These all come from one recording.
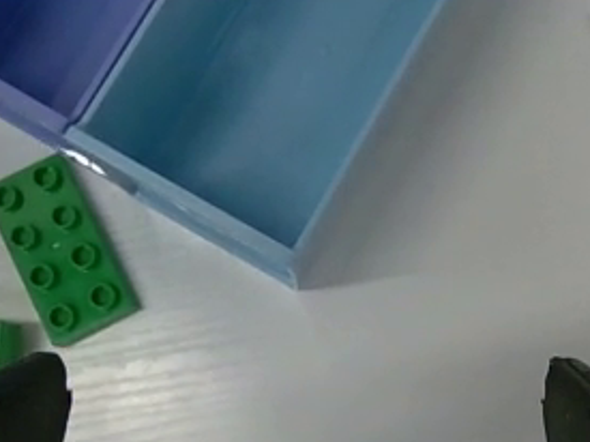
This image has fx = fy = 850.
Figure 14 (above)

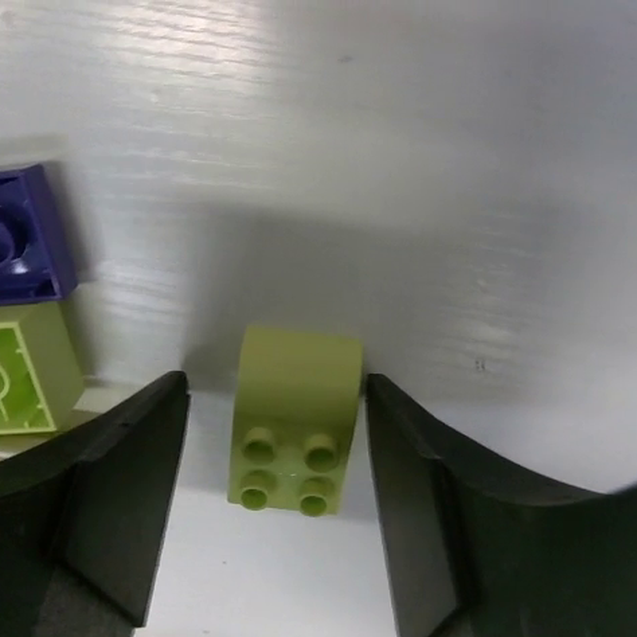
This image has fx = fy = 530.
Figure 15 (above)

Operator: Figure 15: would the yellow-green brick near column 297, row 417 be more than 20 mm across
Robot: Yes.
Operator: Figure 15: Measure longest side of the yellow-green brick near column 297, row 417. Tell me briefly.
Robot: Around 50 mm, longest side.
